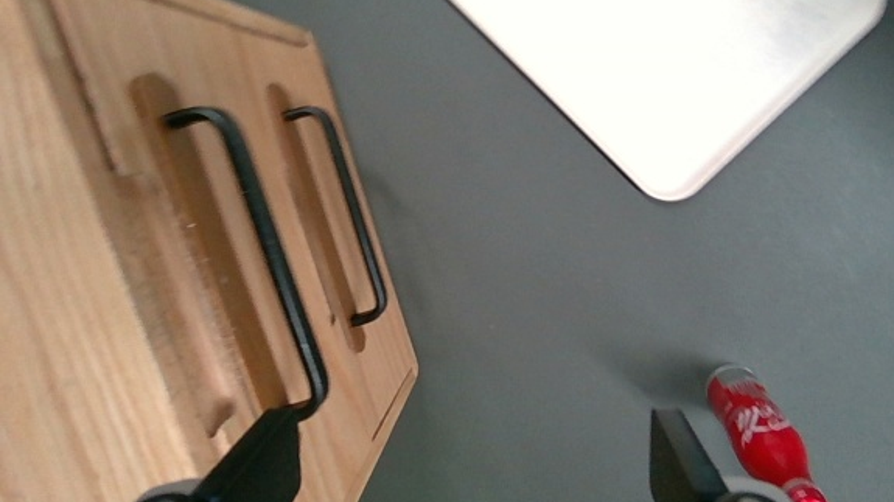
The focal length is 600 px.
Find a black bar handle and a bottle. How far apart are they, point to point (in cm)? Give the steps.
Black bar handle: at (361, 319), depth ~ 45.2 cm
Bottle: at (768, 446), depth ~ 46.3 cm
Offset in the image plane ~ 33.0 cm
Depth offset = 46.3 - 45.2 = 1.1 cm
Straight-line distance = sqrt(offset in the image plane**2 + depth offset**2) = sqrt(33.0**2 + 1.1**2) = 33.0 cm
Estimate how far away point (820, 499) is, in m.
0.409
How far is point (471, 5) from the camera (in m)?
0.536
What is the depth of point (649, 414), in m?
0.598
